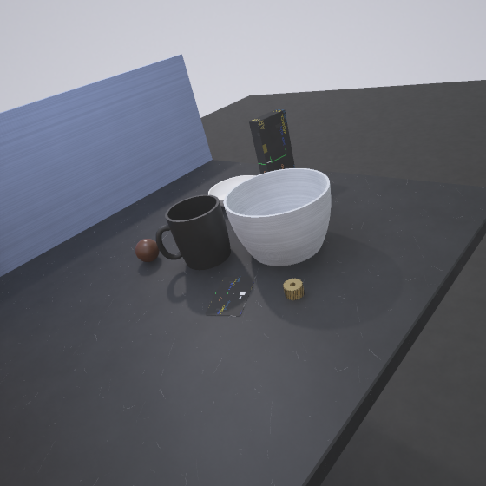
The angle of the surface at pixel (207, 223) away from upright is 0 degrees.
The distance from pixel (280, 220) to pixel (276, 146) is 13.2 in.
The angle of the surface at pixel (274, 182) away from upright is 4 degrees.
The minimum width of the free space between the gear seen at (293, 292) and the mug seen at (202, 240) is 5.5 in.
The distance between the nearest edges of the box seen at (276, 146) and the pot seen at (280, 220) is 5.8 in.
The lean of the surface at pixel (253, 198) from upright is 8 degrees.
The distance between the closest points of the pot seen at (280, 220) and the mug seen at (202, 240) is 0.4 in.
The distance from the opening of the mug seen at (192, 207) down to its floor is 3.5 in.
